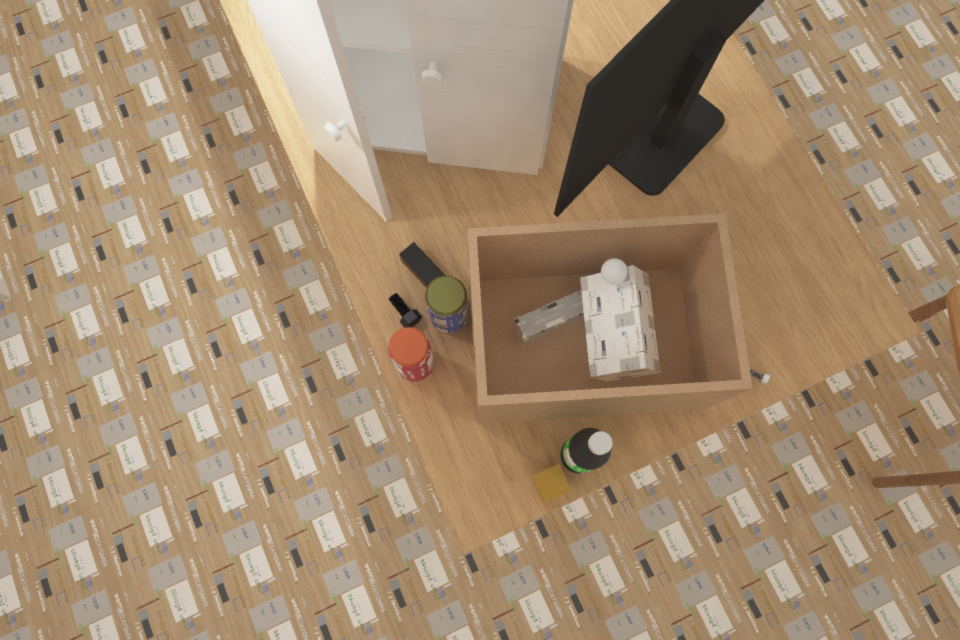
Question: How far back from the lens is the monitor at pixel (643, 89), in feet? Round it. Don't use digits.
Answer: Three feet

Question: how far apart the monitor at pixel (643, 89) and point (243, 329)
Report lengths in feet. Round it. Don't use digits.
Answer: Five feet

Question: Tell me the distance from the camera to the bottle at pixel (586, 450). Report lengths in feet. Round it. Don't use digits.
Answer: Three feet

Question: Which of point (894, 282) and point (406, 331) is the camera farther from?
Answer: Point (894, 282)

Question: Find the distance between the bottle at pixel (586, 450) and point (592, 258). Report lengths in feet. Round it. Don't use digits.
Answer: One foot

Question: Based on this photo, what's the distance between point (786, 108) and the jar at pixel (411, 354), in feet? Round it. Don't use digits.
Answer: Five feet

Question: So how far away from us is the bolt at pixel (405, 311) in this picture, in feet? Round it. Don't use digits.
Answer: Four feet

Question: In this picture, how far from the camera is the jar at pixel (411, 354), in feet? Round it. Don't use digits.
Answer: Four feet

